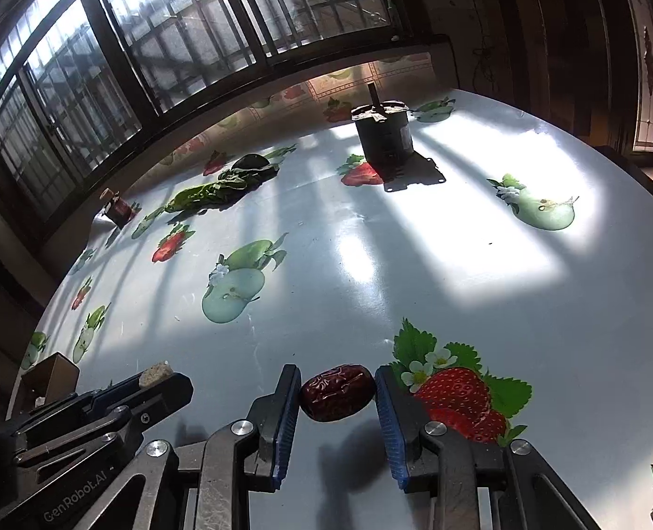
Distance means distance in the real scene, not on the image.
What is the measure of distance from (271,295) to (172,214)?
0.33 meters

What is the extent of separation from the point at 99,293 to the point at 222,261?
10.87 inches

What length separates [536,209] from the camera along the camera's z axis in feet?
0.58

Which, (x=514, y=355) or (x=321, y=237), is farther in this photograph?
(x=321, y=237)

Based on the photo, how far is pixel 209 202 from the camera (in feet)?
1.27

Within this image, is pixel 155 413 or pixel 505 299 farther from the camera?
pixel 505 299

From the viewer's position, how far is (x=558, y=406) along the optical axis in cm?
9.0

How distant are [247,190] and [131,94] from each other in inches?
51.59

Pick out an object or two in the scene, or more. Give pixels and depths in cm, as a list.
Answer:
- date [338, 392]: 10.3 cm

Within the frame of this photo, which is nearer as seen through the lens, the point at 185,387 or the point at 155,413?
the point at 155,413

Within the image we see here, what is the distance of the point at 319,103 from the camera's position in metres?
0.50

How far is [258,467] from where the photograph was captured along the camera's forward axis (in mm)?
62

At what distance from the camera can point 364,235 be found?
0.22 m

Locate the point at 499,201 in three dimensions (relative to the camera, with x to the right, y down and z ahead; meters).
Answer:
(0.139, -0.056, 0.201)

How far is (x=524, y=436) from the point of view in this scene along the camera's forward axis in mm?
88

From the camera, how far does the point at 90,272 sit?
1.465 ft

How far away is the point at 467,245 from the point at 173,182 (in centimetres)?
62.0

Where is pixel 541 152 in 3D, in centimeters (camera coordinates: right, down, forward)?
(19.2, -11.0, 19.5)
